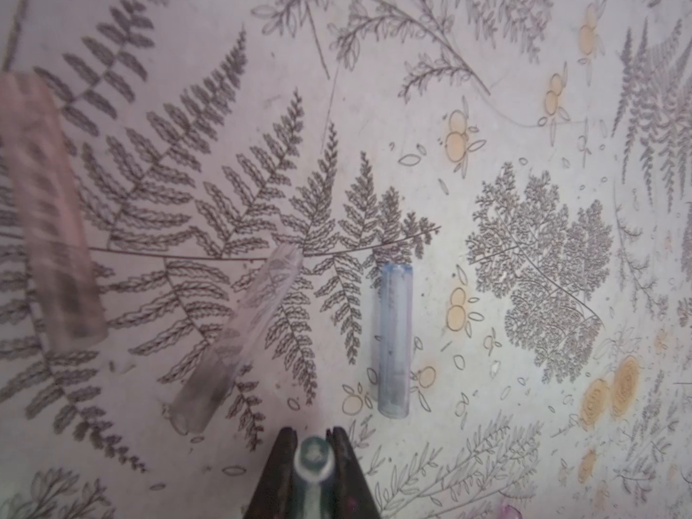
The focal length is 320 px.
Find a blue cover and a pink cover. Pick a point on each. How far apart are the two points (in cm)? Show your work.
Blue cover: pixel (393, 341), depth ≈ 9.9 cm
Pink cover: pixel (45, 215), depth ≈ 6.2 cm
Offset in the image plane ≈ 8.2 cm
Depth offset = 9.9 − 6.2 = 3.7 cm
Total distance = √(offset in the image plane² + depth offset²) = √(8.2² + 3.7²) = 9.0 cm
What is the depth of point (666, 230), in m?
0.20
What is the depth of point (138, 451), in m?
0.07
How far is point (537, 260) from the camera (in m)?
0.14
